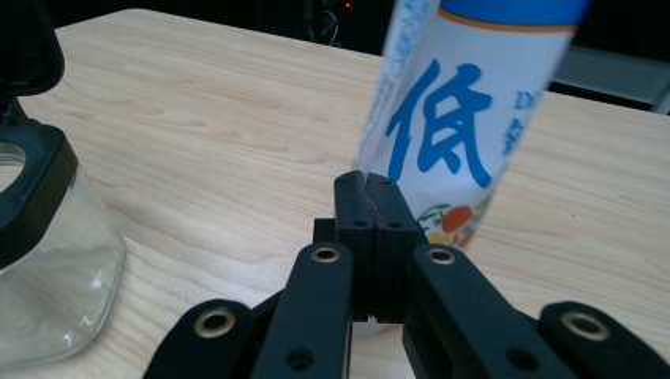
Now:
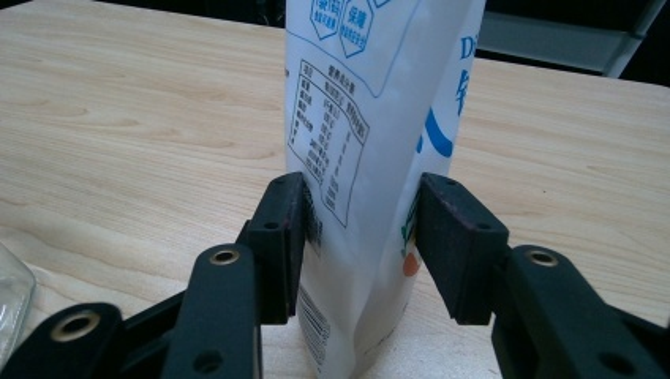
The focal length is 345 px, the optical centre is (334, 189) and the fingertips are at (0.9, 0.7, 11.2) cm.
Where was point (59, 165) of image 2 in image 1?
[141, 155]
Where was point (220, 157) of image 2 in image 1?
[275, 159]
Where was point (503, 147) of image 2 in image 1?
[538, 172]
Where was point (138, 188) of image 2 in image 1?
[205, 181]
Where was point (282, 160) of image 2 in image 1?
[331, 166]
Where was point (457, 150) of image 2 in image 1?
[500, 174]
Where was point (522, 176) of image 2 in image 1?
[553, 199]
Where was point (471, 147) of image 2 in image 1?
[509, 170]
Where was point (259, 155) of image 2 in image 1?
[310, 160]
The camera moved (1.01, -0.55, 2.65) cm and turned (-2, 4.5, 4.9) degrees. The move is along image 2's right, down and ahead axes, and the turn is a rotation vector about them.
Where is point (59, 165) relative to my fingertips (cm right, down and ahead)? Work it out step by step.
In image 1: (141, 155)
Lens distortion: small
Corrected for the turn = (141, 155) rotated by (2, -4.5, -4.9) degrees = (100, 160)
Parallax in x = 100 - 59 = 41 px
Pixels from centre = 100 - 334 = -234 px
Depth = (focal length × move right - pixels from centre × move ahead) / parallax = (345 × 1.01 - (-234) × 2.65) / 41 = (348.45 - (-620.1)) / 41 = 968.55 / 41 = 23.6 cm
Right of the camera ≈ -19.1 cm
Down from the camera ≈ -1.7 cm
Offset = (right, down, depth) - fingertips = (-19.1, -1.7, 23.6) - (0.9, 0.7, 11.2) = (-20.0, -2.4, 12.4) cm
Between the fingers? no
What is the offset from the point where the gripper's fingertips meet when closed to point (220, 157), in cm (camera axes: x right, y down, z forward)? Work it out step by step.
In image 1: (275, 159)
Lens distortion: small
Corrected for the turn = (275, 159) rotated by (2, -4.5, -4.9) degrees = (244, 153)
Parallax in x = 244 - 220 = 24 px
Pixels from centre = 244 - 334 = -90 px
Depth = (focal length × move right - pixels from centre × move ahead) / parallax = (345 × 1.01 - (-90) × 2.65) / 24 = (348.45 - (-238.5)) / 24 = 586.95 / 24 = 24.5 cm
Right of the camera = (x - centre x) × depth / focal length = (220 - 334) × 24.5 / 345 = -8.1 cm
Down from the camera = (y - centre y) × depth / focal length = (157 - 189) × 24.5 / 345 = -2.3 cm
Offset = (right, down, depth) - fingertips = (-8.1, -2.3, 24.5) - (0.9, 0.7, 11.2) = (-9.0, -3.0, 13.3) cm
Between the fingers? no
